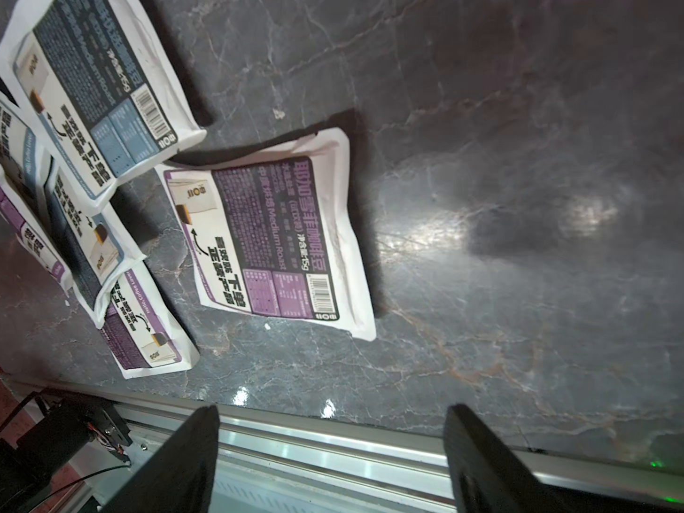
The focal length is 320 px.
1. Gripper-to-bag located at (262, 213) alignment offset, please.
A. left 0.033 m; up 0.032 m
B. right 0.033 m; up 0.032 m
C. right 0.033 m; down 0.032 m
D. left 0.033 m; down 0.032 m
A.
2. Can you tell how far the bag located at (262, 213) is from the camera?
A. 0.084 m
B. 0.288 m
C. 0.045 m
D. 0.155 m
D.
